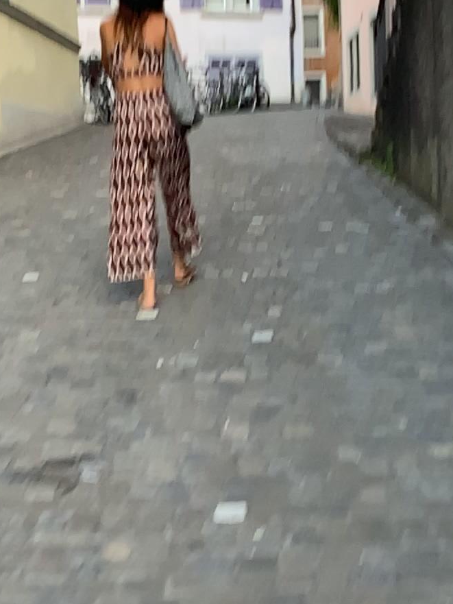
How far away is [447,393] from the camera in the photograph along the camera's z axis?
4138 millimetres

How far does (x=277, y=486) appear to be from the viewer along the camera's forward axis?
3344 mm

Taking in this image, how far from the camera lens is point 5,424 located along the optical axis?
380 centimetres

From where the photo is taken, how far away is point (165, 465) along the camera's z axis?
11.4 feet
